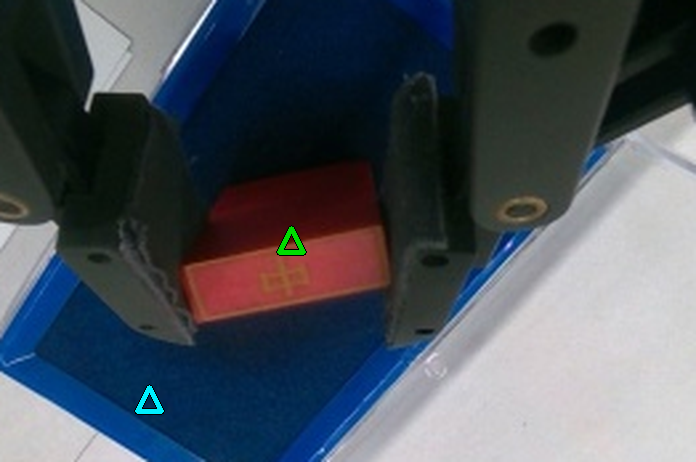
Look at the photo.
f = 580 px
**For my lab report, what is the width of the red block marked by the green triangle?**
around 35 mm

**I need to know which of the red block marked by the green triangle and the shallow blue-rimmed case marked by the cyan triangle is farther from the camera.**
the shallow blue-rimmed case

